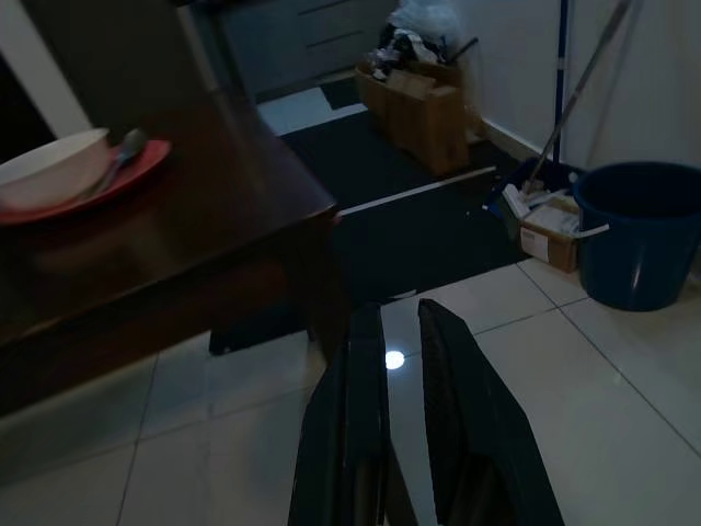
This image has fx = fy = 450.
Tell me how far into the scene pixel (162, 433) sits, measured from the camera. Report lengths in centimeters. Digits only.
106.4
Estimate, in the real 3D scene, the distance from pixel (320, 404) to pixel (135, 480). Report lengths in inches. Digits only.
44.1
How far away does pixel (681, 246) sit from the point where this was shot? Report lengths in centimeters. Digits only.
89.8
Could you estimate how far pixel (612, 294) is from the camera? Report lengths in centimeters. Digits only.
103.2
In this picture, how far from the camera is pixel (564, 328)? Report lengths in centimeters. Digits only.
103.4
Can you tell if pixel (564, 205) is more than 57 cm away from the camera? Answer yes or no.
yes
